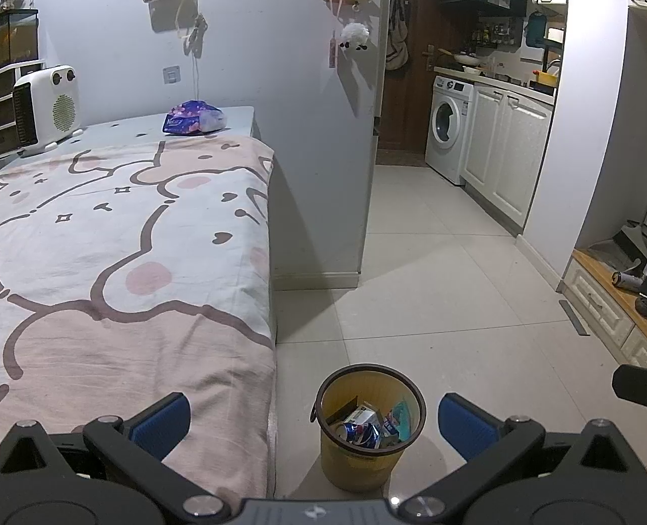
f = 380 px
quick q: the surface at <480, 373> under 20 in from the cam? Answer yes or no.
no
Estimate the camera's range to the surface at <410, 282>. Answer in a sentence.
Looking through the camera, the surface at <410, 282> is about 1674 mm away.
